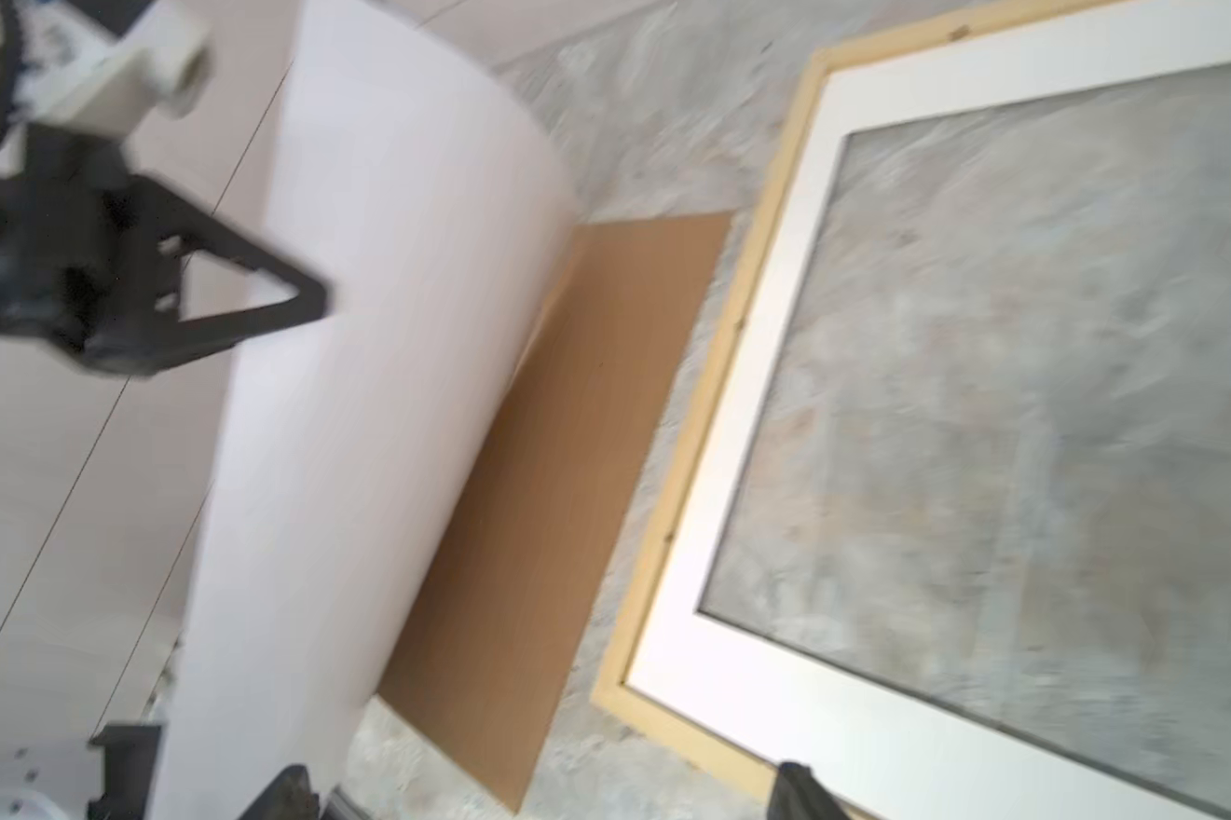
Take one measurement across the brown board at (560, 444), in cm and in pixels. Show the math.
Real span ≈ 38.9 cm
Edge pixels: (447, 753), (643, 221)
Span in pixels = √((643 - 447)² + (753 - 221)²) = 567 px
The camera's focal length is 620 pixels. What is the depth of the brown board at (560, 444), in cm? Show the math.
Distance = focal length × real span / span in pixels = 620 × 38.9 / 567 = 42.5 cm
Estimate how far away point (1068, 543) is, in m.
0.264
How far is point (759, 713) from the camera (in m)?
0.314
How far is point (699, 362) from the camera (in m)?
0.409
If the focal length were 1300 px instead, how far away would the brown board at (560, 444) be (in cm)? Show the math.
Distance = focal length × real span / span in pixels = 1300 × 38.9 / 567 = 89.2 cm
